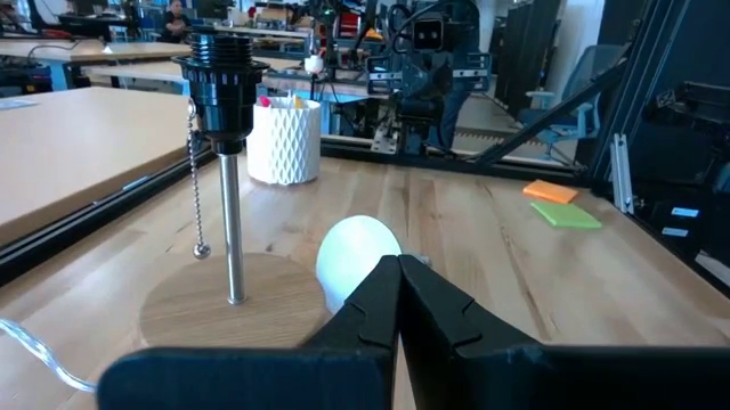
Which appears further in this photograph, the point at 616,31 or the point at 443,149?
the point at 616,31

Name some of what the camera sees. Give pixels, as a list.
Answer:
- pull chain (195, 170)

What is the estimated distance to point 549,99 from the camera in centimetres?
342.1

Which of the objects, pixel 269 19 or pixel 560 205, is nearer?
pixel 560 205

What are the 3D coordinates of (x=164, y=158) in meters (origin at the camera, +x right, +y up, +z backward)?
(-0.414, 0.101, -0.752)

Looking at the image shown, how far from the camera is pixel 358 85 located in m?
2.241

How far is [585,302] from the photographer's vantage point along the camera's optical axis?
0.384 meters

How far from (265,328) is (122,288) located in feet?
0.551

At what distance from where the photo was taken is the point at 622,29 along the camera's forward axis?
8.986ft

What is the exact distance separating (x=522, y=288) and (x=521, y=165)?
0.414 meters

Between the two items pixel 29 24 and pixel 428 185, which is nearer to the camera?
pixel 428 185

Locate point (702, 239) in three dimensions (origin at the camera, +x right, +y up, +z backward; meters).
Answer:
(0.656, -0.062, -0.716)

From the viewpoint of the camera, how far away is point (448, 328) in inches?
2.51

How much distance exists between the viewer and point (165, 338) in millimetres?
251

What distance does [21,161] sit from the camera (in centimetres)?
65.4

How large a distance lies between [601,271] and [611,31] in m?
3.269

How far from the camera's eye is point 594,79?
2.110 ft

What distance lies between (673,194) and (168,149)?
102.3 centimetres
